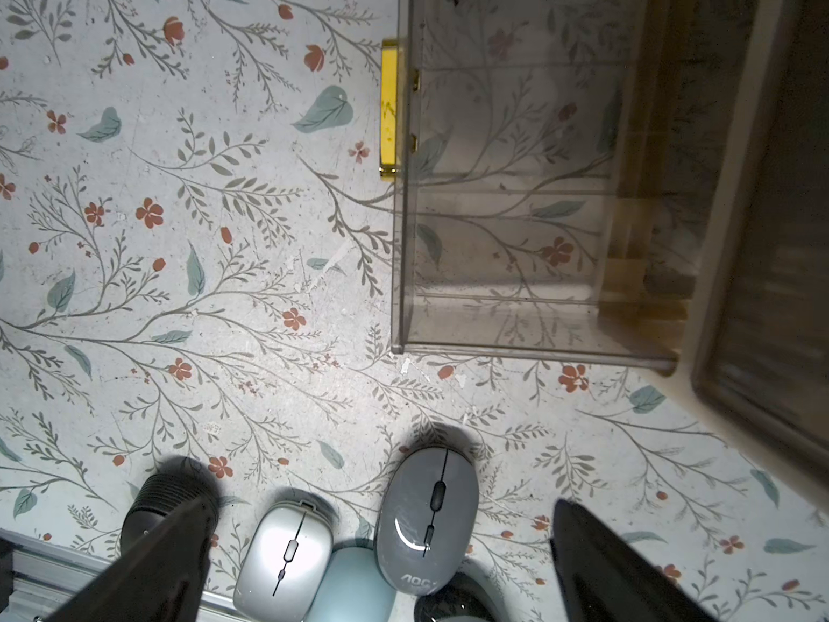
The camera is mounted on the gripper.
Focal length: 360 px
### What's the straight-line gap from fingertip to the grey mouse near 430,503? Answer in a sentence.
The distance from the fingertips to the grey mouse near 430,503 is 14.8 cm.

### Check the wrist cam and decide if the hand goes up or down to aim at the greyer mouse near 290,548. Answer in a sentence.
Aiming the end effector at the greyer mouse near 290,548 requires, in the camera image, a move down.

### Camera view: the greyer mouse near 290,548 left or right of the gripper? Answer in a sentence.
The lateral correction needed for the greyer mouse near 290,548 is to the left.

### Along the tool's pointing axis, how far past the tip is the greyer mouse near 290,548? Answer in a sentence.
The along-axis distance from the fingertips to the greyer mouse near 290,548 works out to 9.6 cm.

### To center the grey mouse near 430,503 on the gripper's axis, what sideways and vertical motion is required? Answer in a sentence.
To line the gripper up with the grey mouse near 430,503 in its own frame, it should move 2.7 cm to the right and 11.2 cm down.

